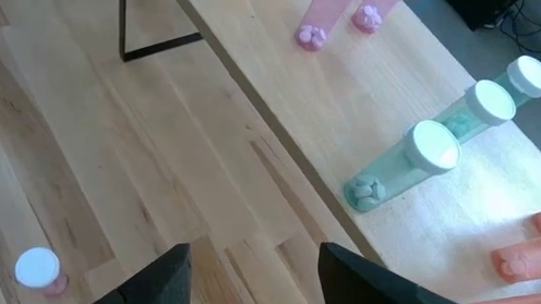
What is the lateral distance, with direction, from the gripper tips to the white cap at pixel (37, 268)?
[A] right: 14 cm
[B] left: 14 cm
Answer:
B
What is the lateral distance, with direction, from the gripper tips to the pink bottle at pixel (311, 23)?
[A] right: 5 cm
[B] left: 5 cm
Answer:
A
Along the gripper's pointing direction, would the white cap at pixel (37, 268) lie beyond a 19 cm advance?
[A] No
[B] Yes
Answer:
A
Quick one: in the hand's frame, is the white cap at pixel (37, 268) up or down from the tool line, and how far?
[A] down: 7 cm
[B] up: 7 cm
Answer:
A
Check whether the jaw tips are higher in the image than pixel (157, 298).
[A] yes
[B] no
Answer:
A
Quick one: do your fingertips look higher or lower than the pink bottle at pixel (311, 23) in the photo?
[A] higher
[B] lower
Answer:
B
